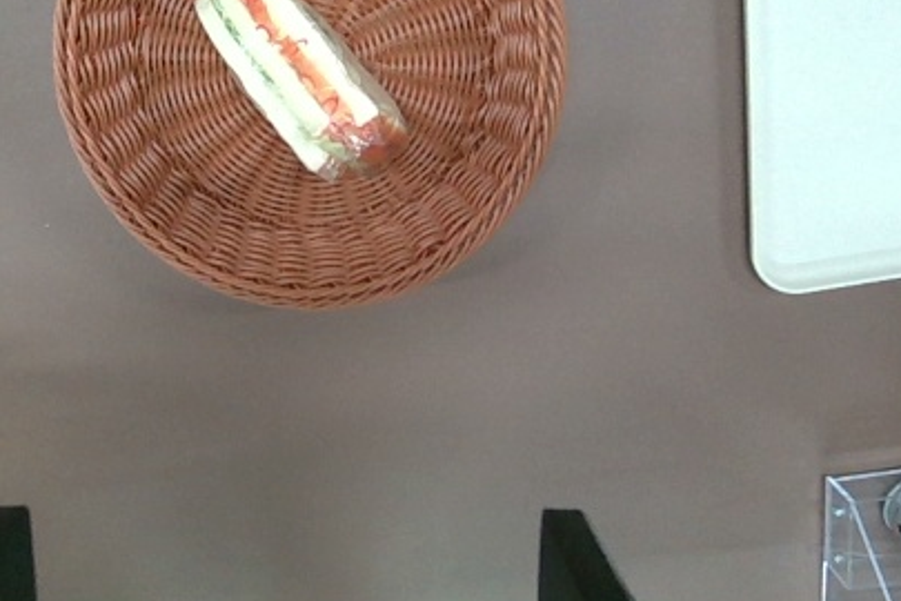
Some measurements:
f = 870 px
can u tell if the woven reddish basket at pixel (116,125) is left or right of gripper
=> It's left for the woven reddish basket at pixel (116,125).
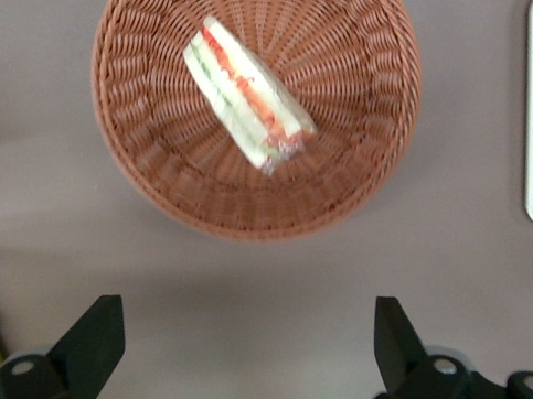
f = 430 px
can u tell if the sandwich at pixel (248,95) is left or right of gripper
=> It's left for the sandwich at pixel (248,95).
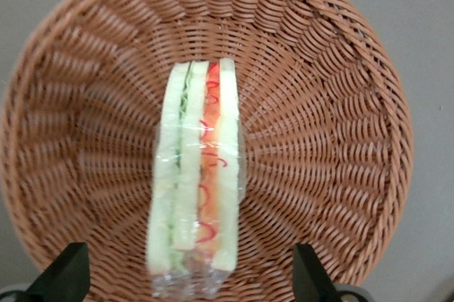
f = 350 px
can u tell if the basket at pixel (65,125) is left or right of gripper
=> It's left for the basket at pixel (65,125).
